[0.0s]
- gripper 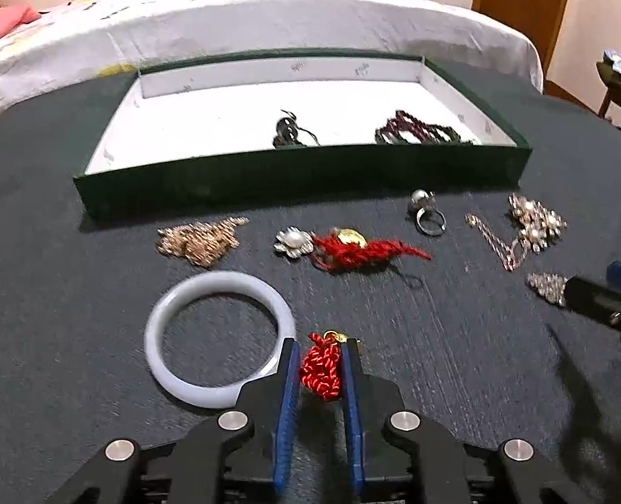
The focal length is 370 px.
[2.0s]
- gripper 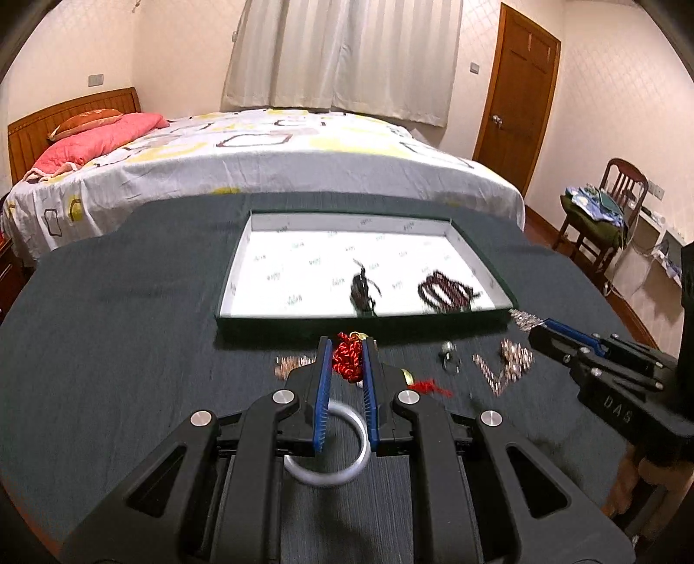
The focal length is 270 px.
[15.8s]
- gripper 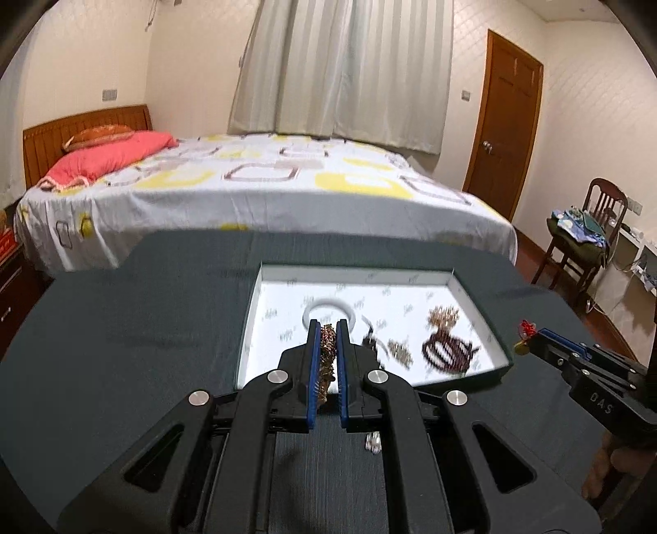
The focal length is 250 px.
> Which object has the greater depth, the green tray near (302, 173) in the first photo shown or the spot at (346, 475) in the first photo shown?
The green tray near (302, 173) in the first photo shown is more distant.
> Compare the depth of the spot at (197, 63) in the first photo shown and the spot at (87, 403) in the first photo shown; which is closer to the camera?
The spot at (87, 403) in the first photo shown.
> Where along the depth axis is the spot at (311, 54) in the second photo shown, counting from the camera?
Its depth is about 1323 millimeters.
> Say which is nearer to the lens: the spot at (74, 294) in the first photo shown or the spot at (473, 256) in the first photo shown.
The spot at (74, 294) in the first photo shown is nearer.
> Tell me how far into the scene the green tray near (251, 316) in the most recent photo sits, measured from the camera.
304 millimeters from the camera.
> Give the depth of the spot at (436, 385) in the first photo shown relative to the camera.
Roughly 149 millimeters from the viewpoint.
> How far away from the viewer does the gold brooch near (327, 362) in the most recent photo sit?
Close to 121 millimeters.
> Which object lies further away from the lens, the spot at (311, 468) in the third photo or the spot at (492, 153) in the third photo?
The more distant is the spot at (492, 153) in the third photo.
